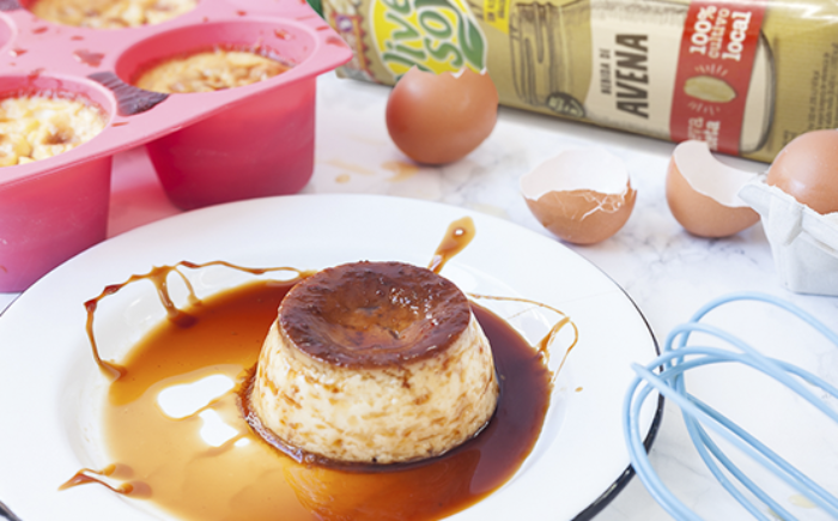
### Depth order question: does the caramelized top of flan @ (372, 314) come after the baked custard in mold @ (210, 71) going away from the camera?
nope

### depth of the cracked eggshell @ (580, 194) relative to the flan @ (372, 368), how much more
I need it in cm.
7.1 cm

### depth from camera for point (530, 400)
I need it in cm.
34.2 cm

